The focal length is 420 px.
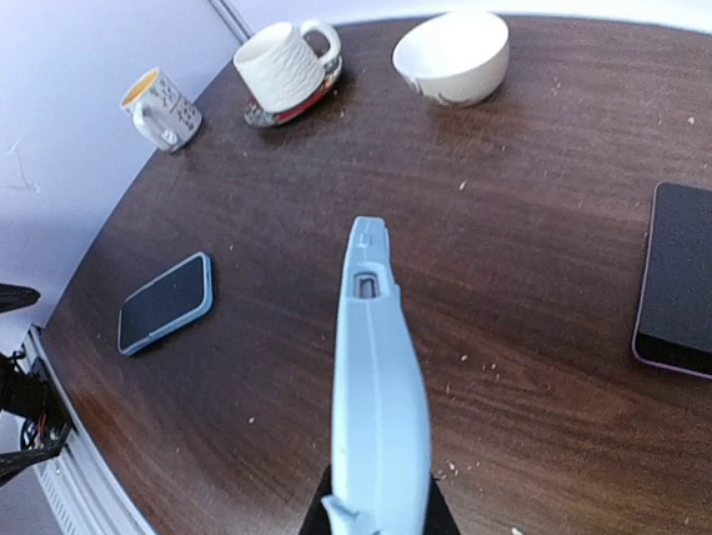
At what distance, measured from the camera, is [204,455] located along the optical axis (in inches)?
13.19

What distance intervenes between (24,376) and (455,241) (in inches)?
22.94

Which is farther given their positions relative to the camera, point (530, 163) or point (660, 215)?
point (530, 163)

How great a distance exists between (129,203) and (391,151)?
1.552 ft

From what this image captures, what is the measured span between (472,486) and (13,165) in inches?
30.57

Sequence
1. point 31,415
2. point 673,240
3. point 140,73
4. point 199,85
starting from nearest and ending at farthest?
1. point 673,240
2. point 31,415
3. point 140,73
4. point 199,85

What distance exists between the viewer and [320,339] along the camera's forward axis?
1.120 feet

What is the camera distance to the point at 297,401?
1.058ft

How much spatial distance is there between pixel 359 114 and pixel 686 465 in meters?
0.46

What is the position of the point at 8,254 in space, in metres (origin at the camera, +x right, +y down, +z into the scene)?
(-0.599, -0.018, 0.560)

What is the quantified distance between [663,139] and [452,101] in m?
0.20

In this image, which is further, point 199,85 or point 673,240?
point 199,85

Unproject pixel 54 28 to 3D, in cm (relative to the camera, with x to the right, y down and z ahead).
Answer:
(-52.2, -40.0, 51.6)

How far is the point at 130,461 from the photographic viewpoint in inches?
14.51

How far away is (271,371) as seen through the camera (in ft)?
1.14

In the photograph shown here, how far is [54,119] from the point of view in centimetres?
57.2

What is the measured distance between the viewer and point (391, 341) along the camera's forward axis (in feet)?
0.23

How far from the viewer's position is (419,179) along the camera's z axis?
379 millimetres

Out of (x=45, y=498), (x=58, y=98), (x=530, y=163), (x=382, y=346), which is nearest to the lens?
(x=382, y=346)

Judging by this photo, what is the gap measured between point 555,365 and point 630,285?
0.08m

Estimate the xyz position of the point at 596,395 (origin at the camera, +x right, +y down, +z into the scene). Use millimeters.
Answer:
(150, 81, 228)

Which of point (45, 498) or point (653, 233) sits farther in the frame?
point (45, 498)

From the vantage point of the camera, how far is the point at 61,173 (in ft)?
2.00
